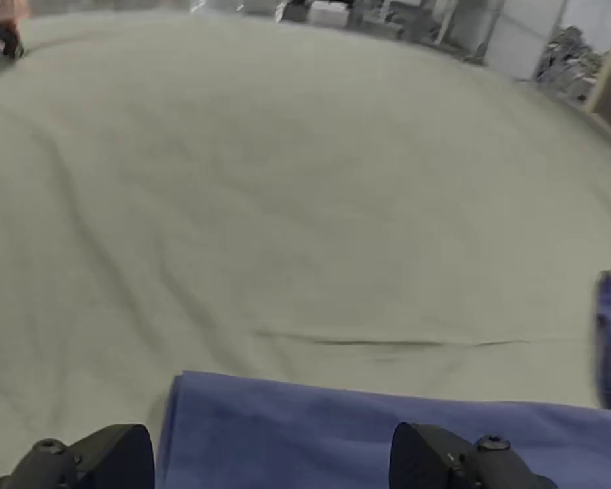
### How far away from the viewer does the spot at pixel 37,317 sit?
Around 16.3 centimetres

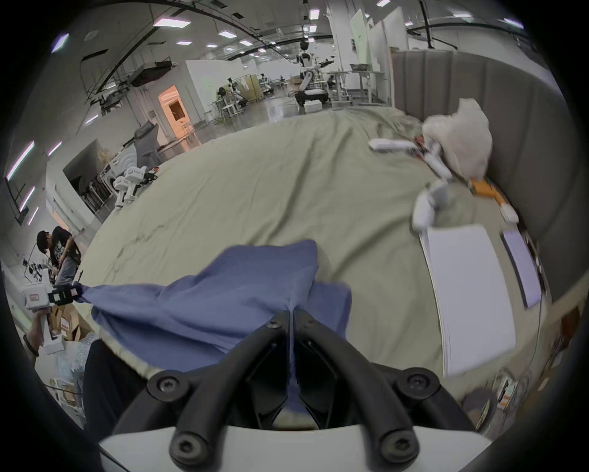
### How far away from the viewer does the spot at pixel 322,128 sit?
Around 59.6 centimetres

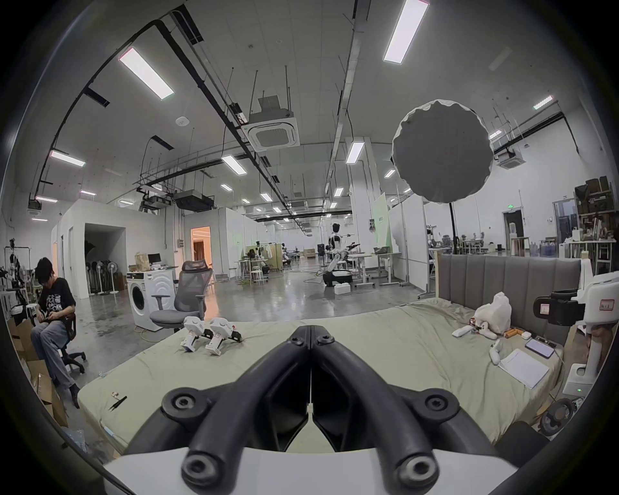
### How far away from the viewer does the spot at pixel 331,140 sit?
Around 614.0 centimetres

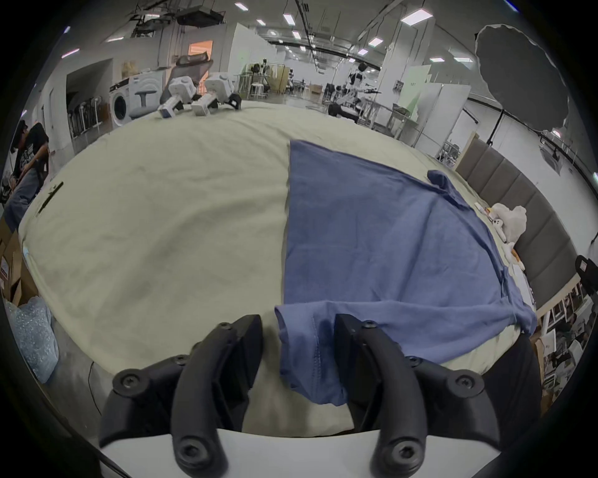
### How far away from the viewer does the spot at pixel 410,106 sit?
Around 243.9 centimetres

